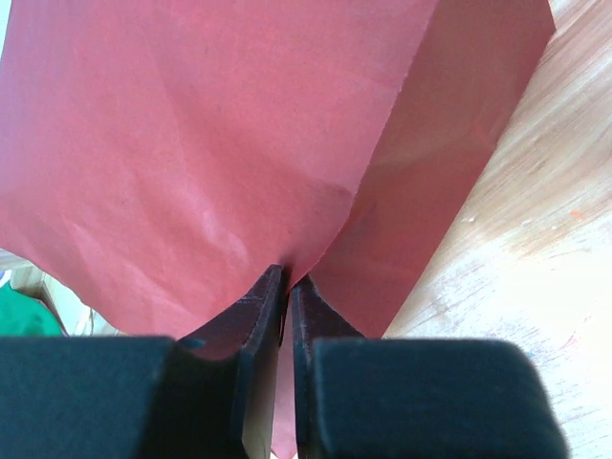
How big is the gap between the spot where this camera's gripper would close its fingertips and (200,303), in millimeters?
76

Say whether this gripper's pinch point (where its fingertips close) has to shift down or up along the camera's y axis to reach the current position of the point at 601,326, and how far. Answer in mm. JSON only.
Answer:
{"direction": "down", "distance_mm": 26}

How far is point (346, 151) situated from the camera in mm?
140

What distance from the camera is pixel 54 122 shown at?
0.23 metres

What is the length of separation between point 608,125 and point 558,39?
0.04 m

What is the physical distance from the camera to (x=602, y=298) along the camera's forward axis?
6.54 inches

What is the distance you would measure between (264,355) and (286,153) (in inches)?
3.53

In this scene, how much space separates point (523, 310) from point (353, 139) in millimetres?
129

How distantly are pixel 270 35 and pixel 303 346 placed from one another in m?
0.13

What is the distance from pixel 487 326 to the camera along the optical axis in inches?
7.85

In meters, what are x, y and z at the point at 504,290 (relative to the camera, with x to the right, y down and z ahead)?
(0.105, 0.033, 0.192)

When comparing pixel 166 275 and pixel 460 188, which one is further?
pixel 166 275

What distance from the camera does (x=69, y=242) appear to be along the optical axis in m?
0.24

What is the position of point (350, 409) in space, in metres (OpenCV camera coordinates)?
(0.004, 0.015, 0.030)

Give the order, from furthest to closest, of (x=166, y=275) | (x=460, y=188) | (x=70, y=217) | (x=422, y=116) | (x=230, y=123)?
(x=70, y=217) → (x=166, y=275) → (x=460, y=188) → (x=230, y=123) → (x=422, y=116)

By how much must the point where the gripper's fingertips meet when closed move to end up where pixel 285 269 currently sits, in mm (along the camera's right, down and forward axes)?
(-1, -2, 5)

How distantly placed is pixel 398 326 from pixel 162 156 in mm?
171

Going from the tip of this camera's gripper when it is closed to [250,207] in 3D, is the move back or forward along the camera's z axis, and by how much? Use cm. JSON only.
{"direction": "forward", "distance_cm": 1.9}

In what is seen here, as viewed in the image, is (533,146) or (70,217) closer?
(533,146)

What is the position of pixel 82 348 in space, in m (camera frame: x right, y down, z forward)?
(-0.020, 0.011, 0.033)

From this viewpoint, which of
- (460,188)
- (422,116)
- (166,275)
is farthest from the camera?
(166,275)

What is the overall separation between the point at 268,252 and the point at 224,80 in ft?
0.25

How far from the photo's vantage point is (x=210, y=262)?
0.627ft

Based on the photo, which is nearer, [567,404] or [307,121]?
[307,121]

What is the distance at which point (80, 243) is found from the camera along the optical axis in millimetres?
241

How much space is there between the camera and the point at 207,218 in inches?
7.30

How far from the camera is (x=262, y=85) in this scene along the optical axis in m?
0.15
